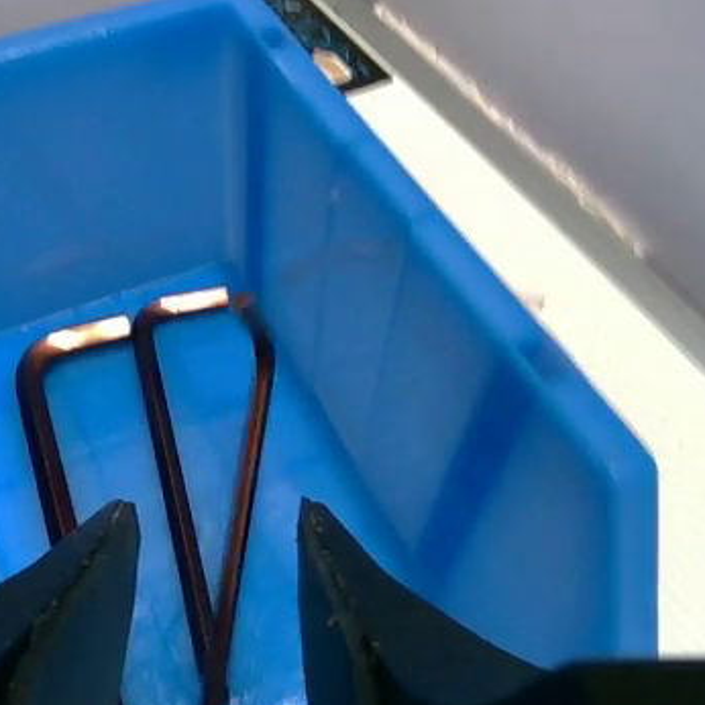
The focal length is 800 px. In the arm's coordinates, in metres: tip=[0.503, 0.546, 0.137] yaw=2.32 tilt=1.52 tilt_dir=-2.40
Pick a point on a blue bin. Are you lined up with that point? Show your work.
Blue bin: pixel (494, 422)
Going straight down, the gripper lands at: (228, 702)
Error right in the picture ≈ 0.063 m
Error up in the picture ≈ 0.038 m
Picture right, in the arm's axes = (cos(yaw), sin(yaw)) = (cos(2.32), sin(2.32)) = (-0.681, 0.732)
Picture up, in the arm's axes = (-sin(yaw), cos(yaw)) = (-0.732, -0.681)
Move = error right · picture right + error up · picture up = 0.063 · (-0.681, 0.732) + 0.038 · (-0.732, -0.681) = (-0.071, 0.020) m
Goal = tip + move = (0.503, 0.546) + (-0.071, 0.020) = (0.432, 0.566) m
Distance to move = √((-0.071)² + 0.020²) = 0.074 m
Lined up (within 0.02 m)? 0.074 ≥ 0.02, so no
